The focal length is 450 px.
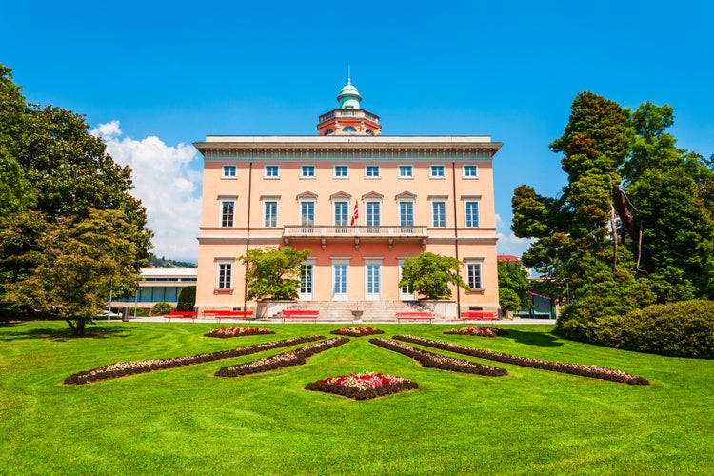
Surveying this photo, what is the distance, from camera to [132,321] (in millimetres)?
28875

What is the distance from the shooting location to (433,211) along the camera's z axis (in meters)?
36.2

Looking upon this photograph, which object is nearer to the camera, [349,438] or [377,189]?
[349,438]

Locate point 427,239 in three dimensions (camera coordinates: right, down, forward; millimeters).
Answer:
(5502, 111, 35125)

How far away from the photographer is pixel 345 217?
36.1m

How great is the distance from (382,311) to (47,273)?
18.4 metres

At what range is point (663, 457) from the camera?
6109 mm

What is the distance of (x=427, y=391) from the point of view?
9.88 meters

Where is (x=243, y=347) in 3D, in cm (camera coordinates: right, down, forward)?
(-406, 389, 1617)

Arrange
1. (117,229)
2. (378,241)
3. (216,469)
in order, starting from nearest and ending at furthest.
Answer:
(216,469)
(117,229)
(378,241)

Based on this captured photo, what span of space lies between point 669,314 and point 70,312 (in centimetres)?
2269

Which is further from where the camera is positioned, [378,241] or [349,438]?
[378,241]

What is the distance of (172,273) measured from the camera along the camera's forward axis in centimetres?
6272

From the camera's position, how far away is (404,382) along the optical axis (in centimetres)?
1019

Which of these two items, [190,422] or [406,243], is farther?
[406,243]

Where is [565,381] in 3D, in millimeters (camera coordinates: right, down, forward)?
(5189, 3558, 11242)

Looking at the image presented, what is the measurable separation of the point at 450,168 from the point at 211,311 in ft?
69.7

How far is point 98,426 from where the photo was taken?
7.29 meters

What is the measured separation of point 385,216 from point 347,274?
5.57m

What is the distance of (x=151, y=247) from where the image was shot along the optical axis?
35.5 m

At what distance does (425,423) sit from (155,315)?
1376 inches

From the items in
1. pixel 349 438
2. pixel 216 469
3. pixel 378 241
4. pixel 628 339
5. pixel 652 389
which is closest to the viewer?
pixel 216 469

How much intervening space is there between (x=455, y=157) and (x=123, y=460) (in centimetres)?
3403
